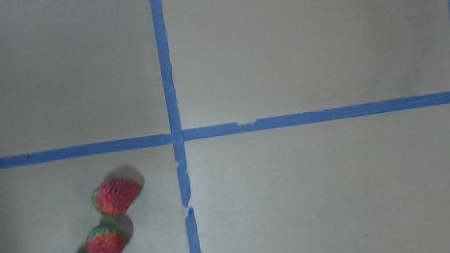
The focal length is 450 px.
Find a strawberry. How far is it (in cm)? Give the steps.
Position in the image: (112, 198)
Edges: (99, 211), (130, 180)
Size in pixels = √((130 − 99)² + (211 − 180)²) = 44 px
Actual size ≈ 3.5 cm
Depth = focal length × actual size ÷ size in pixels = 450 × 3.5 ÷ 44 = 35.8 cm
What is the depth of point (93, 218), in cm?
40.2
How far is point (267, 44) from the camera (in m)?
0.374
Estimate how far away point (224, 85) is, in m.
0.380
